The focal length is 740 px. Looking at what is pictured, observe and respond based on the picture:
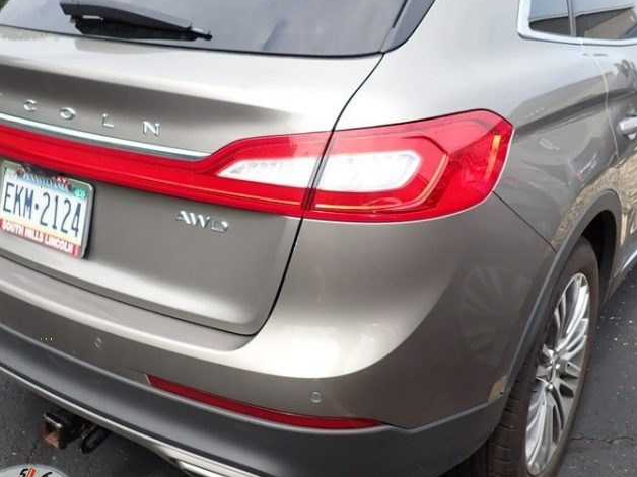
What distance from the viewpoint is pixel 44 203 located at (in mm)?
1789

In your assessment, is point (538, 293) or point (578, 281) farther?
point (578, 281)

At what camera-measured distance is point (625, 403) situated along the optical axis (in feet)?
9.44

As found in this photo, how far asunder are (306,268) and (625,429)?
179cm

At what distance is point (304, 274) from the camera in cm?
149

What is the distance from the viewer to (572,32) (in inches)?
88.1

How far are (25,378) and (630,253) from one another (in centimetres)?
222

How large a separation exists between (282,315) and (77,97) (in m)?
0.68

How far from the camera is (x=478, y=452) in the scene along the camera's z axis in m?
2.06

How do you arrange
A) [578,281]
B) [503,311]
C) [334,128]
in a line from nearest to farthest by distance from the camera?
[334,128] < [503,311] < [578,281]

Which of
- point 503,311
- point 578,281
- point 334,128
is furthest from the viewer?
point 578,281

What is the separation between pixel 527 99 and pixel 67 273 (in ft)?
3.87

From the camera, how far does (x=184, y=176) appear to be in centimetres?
154

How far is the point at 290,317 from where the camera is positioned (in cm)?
153

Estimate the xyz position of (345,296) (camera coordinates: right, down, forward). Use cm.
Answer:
(5, 12, 150)

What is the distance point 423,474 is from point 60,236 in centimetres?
103

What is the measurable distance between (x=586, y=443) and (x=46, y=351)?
186 centimetres

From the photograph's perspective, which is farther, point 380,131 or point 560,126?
point 560,126

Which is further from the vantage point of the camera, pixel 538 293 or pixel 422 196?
pixel 538 293

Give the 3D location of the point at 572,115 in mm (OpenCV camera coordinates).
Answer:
(683, -330, 1974)

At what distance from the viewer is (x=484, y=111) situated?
5.34 feet

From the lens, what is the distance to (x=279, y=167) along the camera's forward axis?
4.82ft

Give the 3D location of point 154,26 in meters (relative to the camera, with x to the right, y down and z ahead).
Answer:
(-0.38, -0.50, 1.72)
